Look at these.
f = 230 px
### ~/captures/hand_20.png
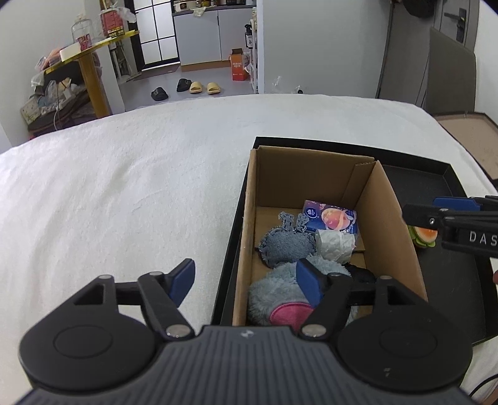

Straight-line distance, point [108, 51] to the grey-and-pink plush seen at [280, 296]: 75.7 in.
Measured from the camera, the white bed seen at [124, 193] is 14.7 in away.
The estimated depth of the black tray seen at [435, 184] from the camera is 13.3 in.
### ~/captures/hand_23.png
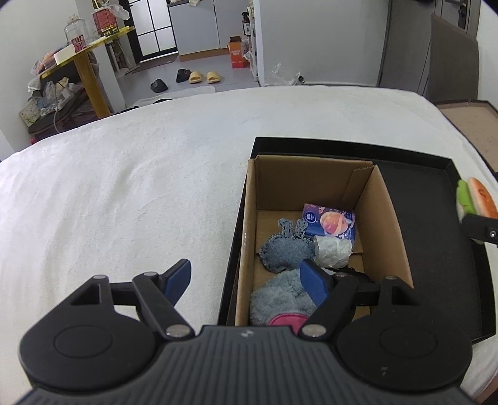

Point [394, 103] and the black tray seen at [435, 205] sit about 14.9 in from each other.
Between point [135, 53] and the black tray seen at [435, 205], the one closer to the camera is the black tray seen at [435, 205].
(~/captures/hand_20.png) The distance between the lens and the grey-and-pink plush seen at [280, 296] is 6.3 in.
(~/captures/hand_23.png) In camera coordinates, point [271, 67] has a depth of 52.1 in.
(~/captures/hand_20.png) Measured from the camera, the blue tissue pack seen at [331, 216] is 10.6 in away.
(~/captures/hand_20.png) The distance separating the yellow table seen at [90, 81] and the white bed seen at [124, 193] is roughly 34.4 in.
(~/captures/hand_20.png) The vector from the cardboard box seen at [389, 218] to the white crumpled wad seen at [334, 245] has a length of 2.6 in.
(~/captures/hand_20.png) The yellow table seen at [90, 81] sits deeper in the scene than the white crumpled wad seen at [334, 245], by 22.1 in.
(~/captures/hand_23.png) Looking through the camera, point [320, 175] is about 10.4 in away.
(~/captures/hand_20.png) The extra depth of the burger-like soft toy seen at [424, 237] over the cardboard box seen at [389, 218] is 1.4 in.
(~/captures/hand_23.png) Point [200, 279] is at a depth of 11.1 in.
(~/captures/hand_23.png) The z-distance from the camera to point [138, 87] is 74.4 in.
